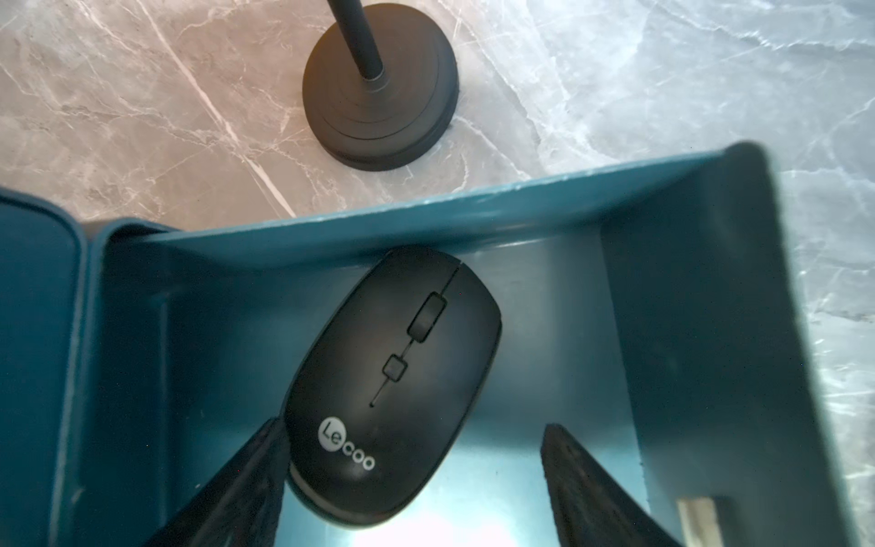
For the round-based stand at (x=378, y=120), what's the left/right correction for the gripper?
(A) 3.6 cm to the left
(B) 3.6 cm to the right
A
How far ahead of the fingertips is the round-based stand, measured along the gripper's pointing direction?
(A) 4.8 cm
(B) 16.6 cm
(C) 9.0 cm
B
